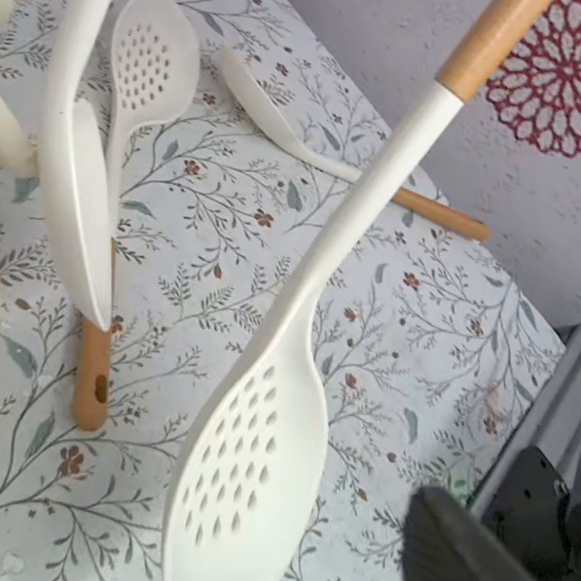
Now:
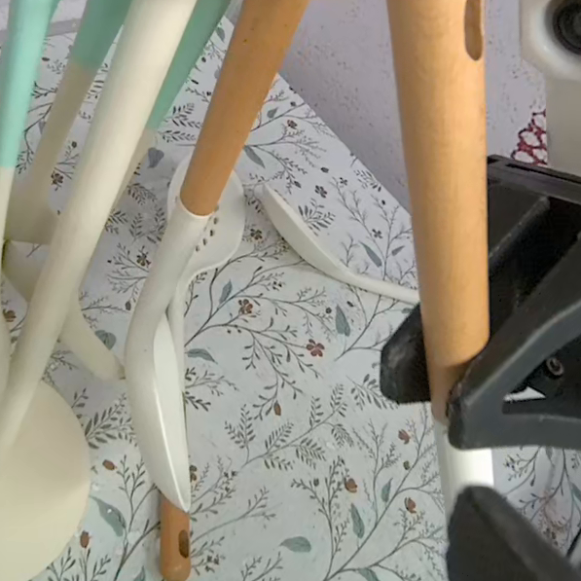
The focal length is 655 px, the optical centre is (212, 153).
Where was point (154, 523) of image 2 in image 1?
[69, 368]
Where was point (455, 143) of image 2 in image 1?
moved
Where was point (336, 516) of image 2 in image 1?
hidden
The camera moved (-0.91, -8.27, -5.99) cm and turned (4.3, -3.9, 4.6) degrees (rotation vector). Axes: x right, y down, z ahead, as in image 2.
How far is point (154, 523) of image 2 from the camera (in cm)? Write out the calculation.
Match in image 1: (69, 368)
Lens distortion: small, but non-square pixels can throw off triangulation
Estimated depth ~ 45.9 cm
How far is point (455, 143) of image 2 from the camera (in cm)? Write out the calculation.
Match in image 1: it moved, so can't triangulate
Estimated depth ~ 14.2 cm
